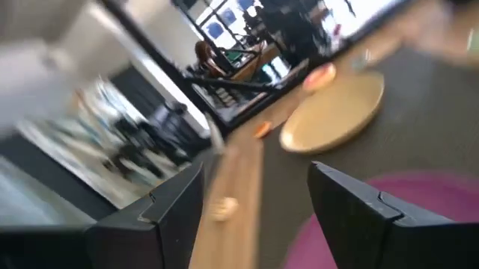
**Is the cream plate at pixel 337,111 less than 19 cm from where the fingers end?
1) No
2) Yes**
1

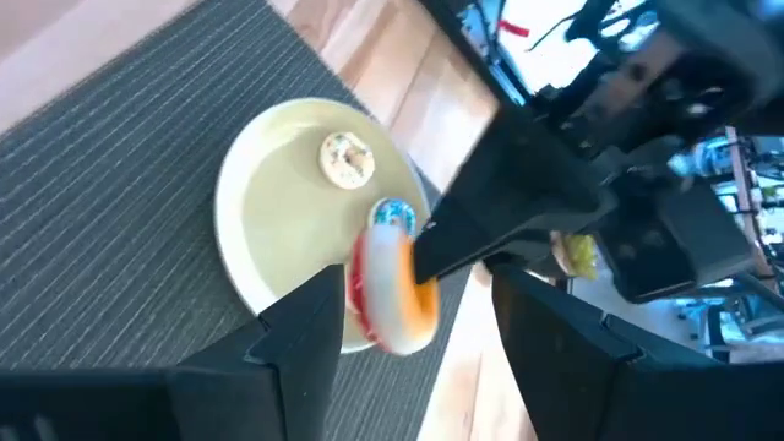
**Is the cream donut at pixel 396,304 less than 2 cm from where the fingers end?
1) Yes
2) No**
2

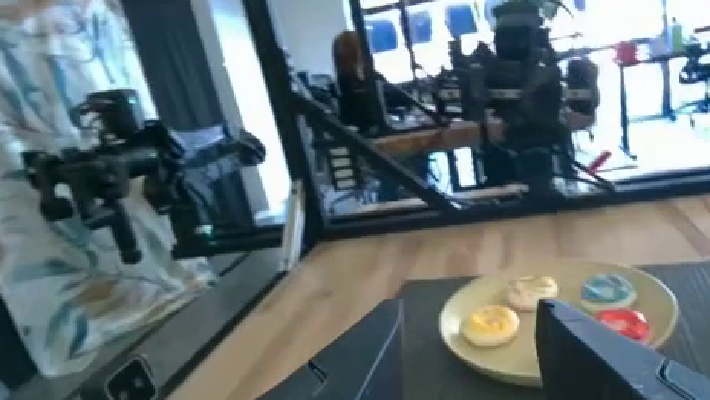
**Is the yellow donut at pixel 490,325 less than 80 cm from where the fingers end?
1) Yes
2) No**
1

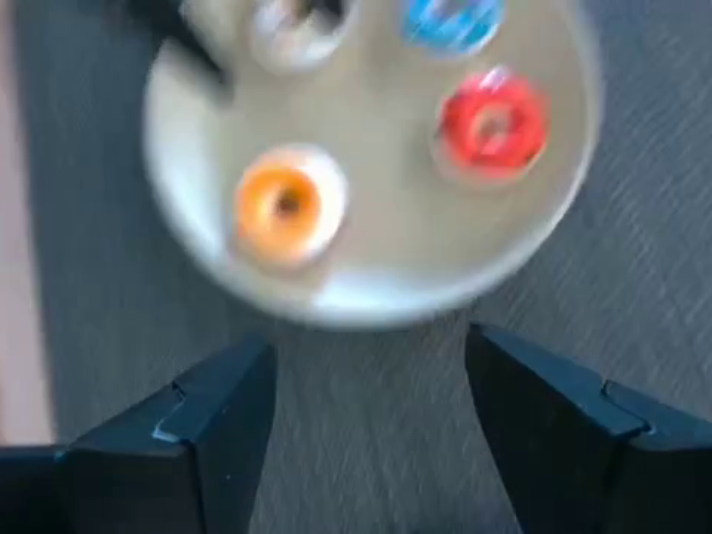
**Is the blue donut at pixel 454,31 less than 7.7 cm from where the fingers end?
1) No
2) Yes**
1

